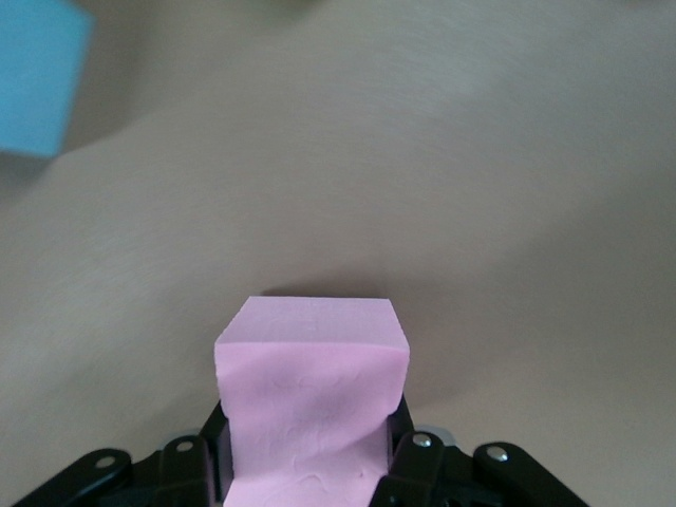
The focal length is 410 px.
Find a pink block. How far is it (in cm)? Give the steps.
Pixel: (311, 369)
Endpoints: (222, 401), (398, 401)
Span in pixels = 398 − 222 = 176 px
Actual span ≈ 5.5 cm
Distance = focal length × actual span / span in pixels = 410 × 5.5 / 176 = 12.8 cm
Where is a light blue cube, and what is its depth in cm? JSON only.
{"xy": [45, 34], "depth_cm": 15.5}
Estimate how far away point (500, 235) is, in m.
0.181
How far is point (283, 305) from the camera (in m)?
0.158
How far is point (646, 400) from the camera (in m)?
0.191
